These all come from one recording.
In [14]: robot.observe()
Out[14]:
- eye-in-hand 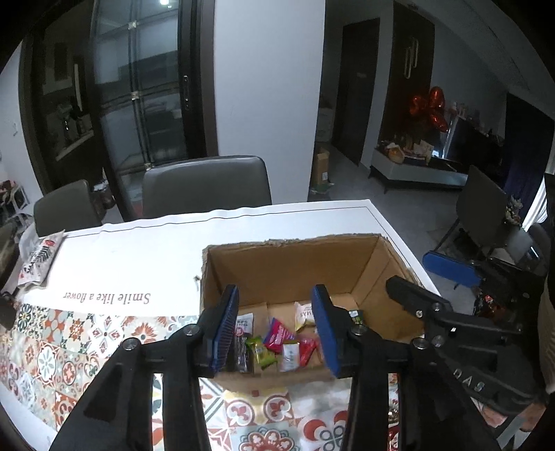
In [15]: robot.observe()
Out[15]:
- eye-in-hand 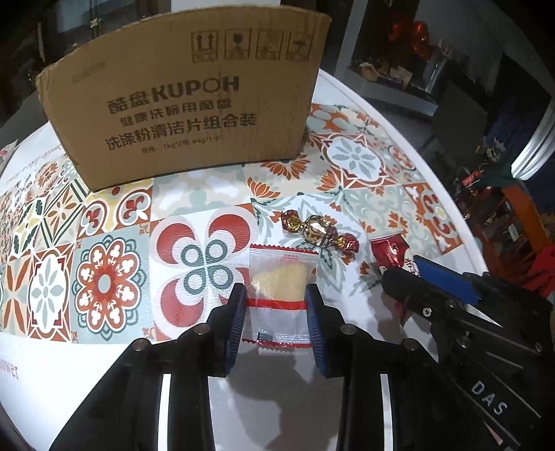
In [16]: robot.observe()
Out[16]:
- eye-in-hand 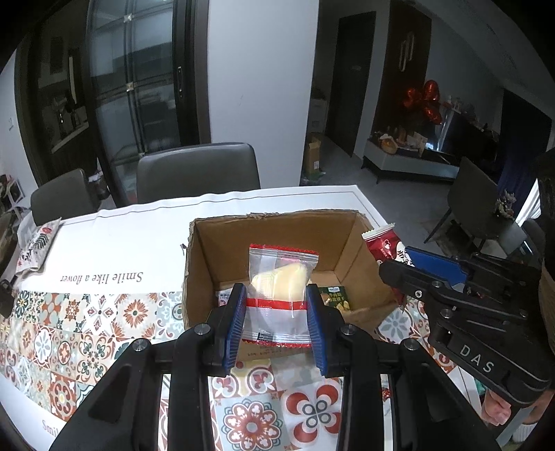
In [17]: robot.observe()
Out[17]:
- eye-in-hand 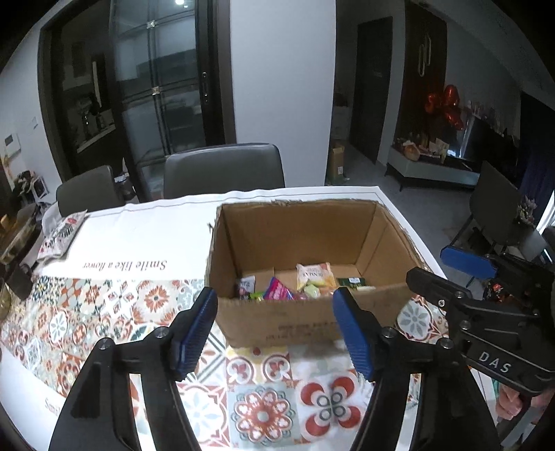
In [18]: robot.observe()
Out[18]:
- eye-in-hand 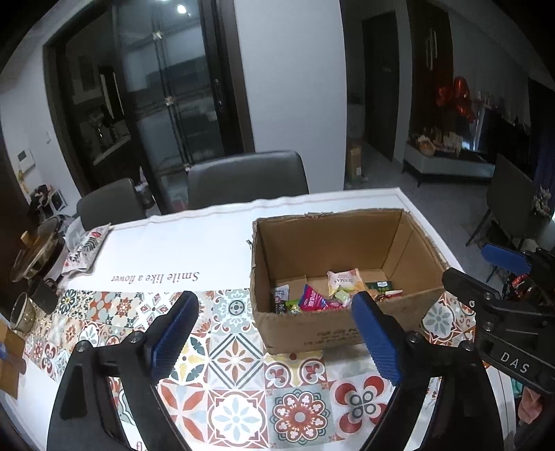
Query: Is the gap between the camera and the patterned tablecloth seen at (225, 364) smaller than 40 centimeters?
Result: yes
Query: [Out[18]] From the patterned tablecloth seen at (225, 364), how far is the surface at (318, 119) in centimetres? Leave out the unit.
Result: 127.7
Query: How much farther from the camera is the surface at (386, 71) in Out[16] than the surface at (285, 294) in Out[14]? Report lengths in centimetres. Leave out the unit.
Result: 117.9
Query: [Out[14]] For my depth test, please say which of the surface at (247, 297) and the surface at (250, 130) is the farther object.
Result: surface at (250, 130)
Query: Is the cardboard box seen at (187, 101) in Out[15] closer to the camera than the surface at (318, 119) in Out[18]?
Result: yes
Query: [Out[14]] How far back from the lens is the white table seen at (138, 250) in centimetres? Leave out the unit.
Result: 42.7
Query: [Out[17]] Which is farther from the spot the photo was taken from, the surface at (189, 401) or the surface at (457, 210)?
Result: surface at (457, 210)
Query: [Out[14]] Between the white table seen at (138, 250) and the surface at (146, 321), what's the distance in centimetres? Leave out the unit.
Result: 19.2
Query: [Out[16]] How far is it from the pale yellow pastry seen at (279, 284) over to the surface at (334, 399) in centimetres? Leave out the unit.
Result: 24.4
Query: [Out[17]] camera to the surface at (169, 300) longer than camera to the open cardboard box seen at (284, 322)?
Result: yes
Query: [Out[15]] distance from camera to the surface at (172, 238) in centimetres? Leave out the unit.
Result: 15.5
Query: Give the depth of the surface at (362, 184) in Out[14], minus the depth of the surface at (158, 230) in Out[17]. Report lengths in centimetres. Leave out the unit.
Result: 172.3
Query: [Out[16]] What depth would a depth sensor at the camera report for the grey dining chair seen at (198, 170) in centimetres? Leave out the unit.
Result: 55.6
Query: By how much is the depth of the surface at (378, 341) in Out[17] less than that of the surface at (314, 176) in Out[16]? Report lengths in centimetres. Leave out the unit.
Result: 143.6
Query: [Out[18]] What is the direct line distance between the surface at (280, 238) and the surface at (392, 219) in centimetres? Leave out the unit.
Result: 17.7
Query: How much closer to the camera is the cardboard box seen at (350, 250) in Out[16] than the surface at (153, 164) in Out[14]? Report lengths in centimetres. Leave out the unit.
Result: 88.8
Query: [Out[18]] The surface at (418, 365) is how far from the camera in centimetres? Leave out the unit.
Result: 5.6
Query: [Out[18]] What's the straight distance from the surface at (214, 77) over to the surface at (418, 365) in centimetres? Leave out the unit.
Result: 140.6
